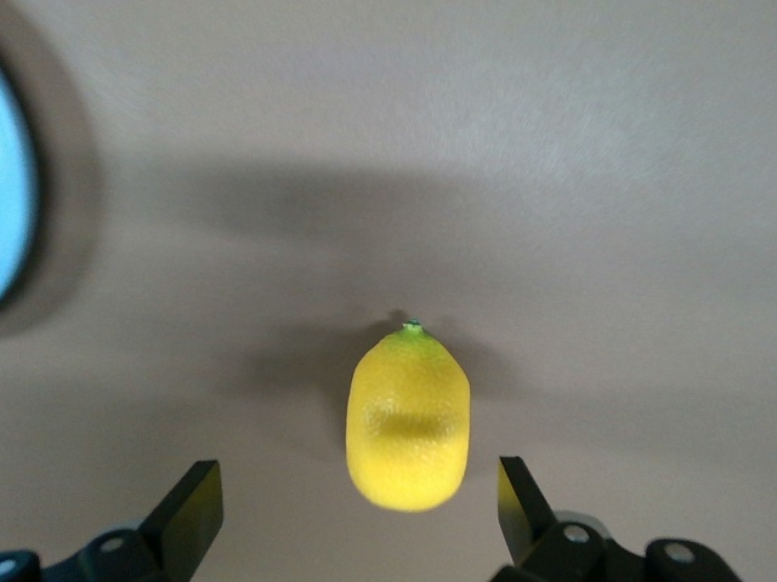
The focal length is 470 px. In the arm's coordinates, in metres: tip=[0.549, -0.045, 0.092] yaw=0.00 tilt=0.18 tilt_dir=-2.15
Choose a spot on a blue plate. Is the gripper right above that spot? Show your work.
Blue plate: at (20, 200)
Spot straight below the gripper: (373, 408)
Error right in the image ~ -0.173 m
Error up in the image ~ 0.087 m
Image right, in the arm's axes = (cos(yaw), sin(yaw)) = (cos(0.00), sin(0.00)) = (1.000, 0.000)
Image up, in the arm's axes = (-sin(yaw), cos(yaw)) = (0.000, 1.000)
Move = error right * image right + error up * image up = -0.173 * (1.000, 0.000) + 0.087 * (0.000, 1.000) = (-0.173, 0.087) m
New position = tip + move = (0.549, -0.045) + (-0.173, 0.087) = (0.376, 0.042) m
Distance to move = sqrt((-0.173)**2 + 0.087**2) = 0.194 m
Lined up (within 0.02 m)? 0.194 >= 0.02, so no
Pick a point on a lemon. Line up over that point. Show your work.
Lemon: at (408, 400)
Spot straight below the gripper: (373, 408)
Error right in the image ~ 0.015 m
Error up in the image ~ 0.005 m
Image right, in the arm's axes = (cos(yaw), sin(yaw)) = (cos(0.00), sin(0.00)) = (1.000, 0.000)
Image up, in the arm's axes = (-sin(yaw), cos(yaw)) = (0.000, 1.000)
Move = error right * image right + error up * image up = 0.015 * (1.000, 0.000) + 0.005 * (0.000, 1.000) = (0.015, 0.005) m
New position = tip + move = (0.549, -0.045) + (0.015, 0.005) = (0.564, -0.040) m
Distance to move = sqrt(0.015**2 + 0.005**2) = 0.016 m
Lined up already (within 0.02 m)? 0.016 < 0.02, so yes
